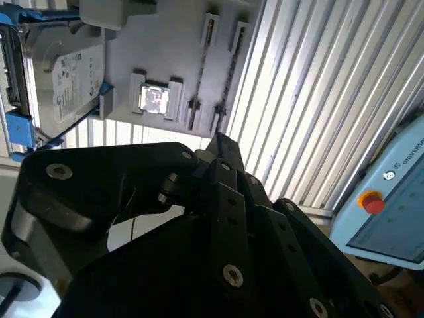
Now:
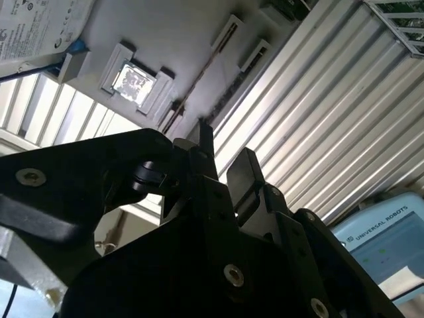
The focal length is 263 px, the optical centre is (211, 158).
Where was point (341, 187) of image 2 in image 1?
[370, 120]
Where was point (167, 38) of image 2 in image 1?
[166, 53]
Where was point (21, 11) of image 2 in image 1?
[63, 80]
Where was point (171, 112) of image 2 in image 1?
[190, 110]
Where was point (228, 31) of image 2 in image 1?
[208, 27]
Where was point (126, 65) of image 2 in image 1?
[143, 87]
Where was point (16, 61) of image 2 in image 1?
[71, 115]
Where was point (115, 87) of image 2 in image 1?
[142, 107]
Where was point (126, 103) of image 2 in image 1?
[154, 116]
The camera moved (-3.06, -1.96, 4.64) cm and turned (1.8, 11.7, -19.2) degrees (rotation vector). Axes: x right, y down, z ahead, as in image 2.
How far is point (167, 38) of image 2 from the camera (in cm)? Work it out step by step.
In image 1: (166, 53)
Lens distortion: small
Without the rotation = (166, 53) rotated by (-1.8, -11.7, 19.2) degrees = (148, 40)
Shift in x = 148 - 167 = -19 px
Pixels from centre = 148 - 211 = -63 px
Depth = (focal length * move right - pixels from centre * move ahead) / shift = (263 * (-3.06) - (-63) * 4.64) / (-19) = (-804.78 - (-292.32)) / (-19) = -512.46 / (-19) = 27.0 cm
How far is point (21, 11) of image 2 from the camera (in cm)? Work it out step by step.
In image 1: (63, 80)
Lens distortion: small
Without the rotation = (63, 80) rotated by (-1.8, -11.7, 19.2) degrees = (25, 19)
Shift in y = 19 - 11 = 8 px, too small to triangulate
Depth by eye ≈ 16.2 cm
